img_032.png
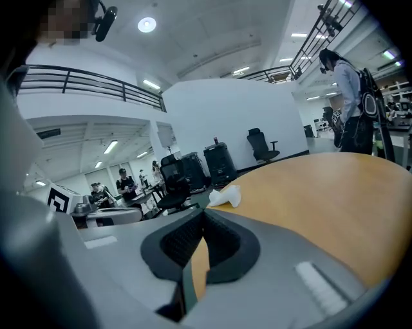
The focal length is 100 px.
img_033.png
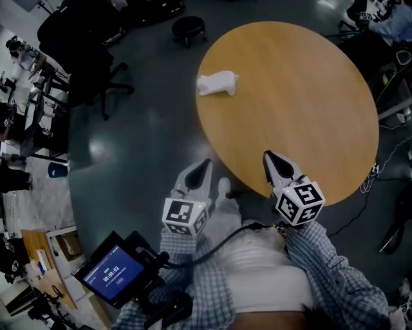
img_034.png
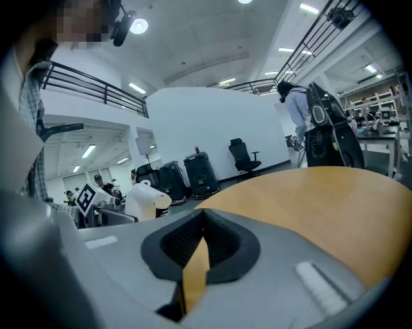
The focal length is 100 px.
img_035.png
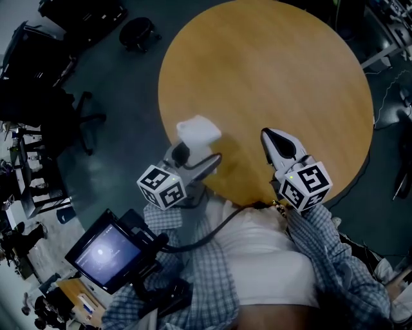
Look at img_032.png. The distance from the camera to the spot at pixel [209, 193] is 2.10 m.
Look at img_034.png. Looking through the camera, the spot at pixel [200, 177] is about 2.05 m away.
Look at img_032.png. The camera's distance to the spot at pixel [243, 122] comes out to 2.36 m.
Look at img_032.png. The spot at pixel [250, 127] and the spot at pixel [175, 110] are 2.33 m apart.
